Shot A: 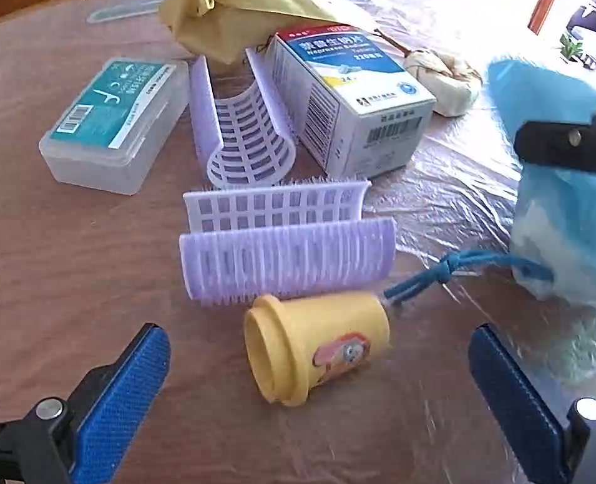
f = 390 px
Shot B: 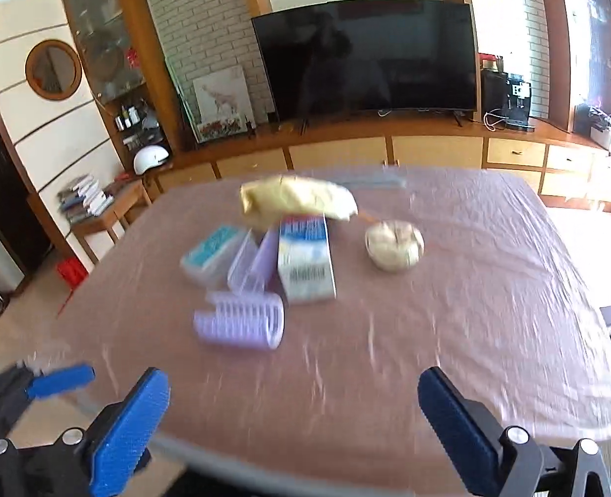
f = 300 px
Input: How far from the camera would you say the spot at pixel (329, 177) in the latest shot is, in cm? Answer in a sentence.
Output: The estimated depth of the spot at pixel (329, 177) in the latest shot from the camera is 48.4 centimetres.
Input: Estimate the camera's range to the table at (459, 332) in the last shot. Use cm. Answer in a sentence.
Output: The distance from the camera to the table at (459, 332) in the last shot is 22.3 centimetres.
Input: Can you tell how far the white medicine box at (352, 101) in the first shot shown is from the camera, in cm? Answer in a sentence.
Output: Measured from the camera, the white medicine box at (352, 101) in the first shot shown is 14.3 centimetres away.
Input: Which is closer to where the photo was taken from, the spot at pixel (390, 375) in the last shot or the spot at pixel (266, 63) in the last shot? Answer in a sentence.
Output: When the spot at pixel (390, 375) in the last shot and the spot at pixel (266, 63) in the last shot are compared by distance to the camera, the closer is the spot at pixel (390, 375) in the last shot.
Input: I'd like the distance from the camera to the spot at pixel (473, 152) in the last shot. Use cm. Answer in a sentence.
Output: The camera sees the spot at pixel (473, 152) in the last shot at a depth of 152.2 centimetres.
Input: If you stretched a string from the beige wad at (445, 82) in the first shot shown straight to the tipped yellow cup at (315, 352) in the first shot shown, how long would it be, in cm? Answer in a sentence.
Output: The distance from the beige wad at (445, 82) in the first shot shown to the tipped yellow cup at (315, 352) in the first shot shown is 18.0 centimetres.
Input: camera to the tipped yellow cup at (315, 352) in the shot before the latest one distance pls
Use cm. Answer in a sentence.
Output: The range from the camera to the tipped yellow cup at (315, 352) in the shot before the latest one is 10.6 centimetres.
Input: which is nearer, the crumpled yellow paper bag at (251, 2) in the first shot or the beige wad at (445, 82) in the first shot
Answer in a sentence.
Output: Weighing the crumpled yellow paper bag at (251, 2) in the first shot against the beige wad at (445, 82) in the first shot for camera distance, the nearer is the crumpled yellow paper bag.
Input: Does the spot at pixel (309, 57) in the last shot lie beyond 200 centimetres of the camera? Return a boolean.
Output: false
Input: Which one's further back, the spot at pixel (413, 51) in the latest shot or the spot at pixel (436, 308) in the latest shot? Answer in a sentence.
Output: Depth comparison of the spot at pixel (413, 51) in the latest shot and the spot at pixel (436, 308) in the latest shot: the farther is the spot at pixel (413, 51) in the latest shot.
